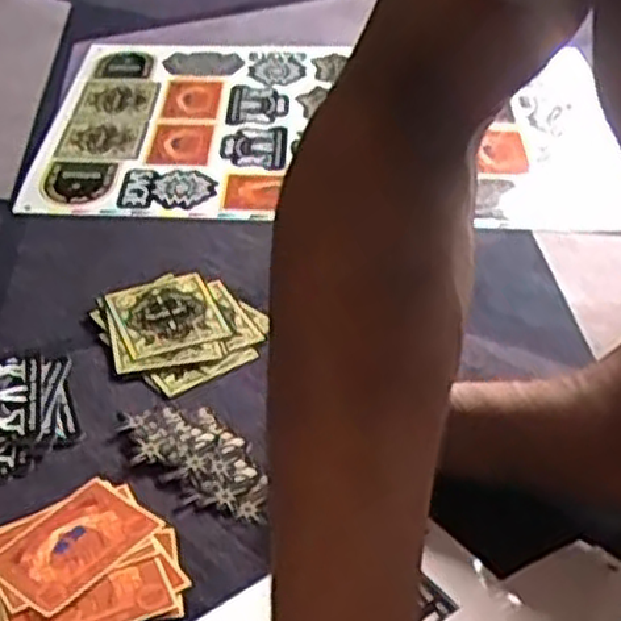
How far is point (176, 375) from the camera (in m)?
0.609
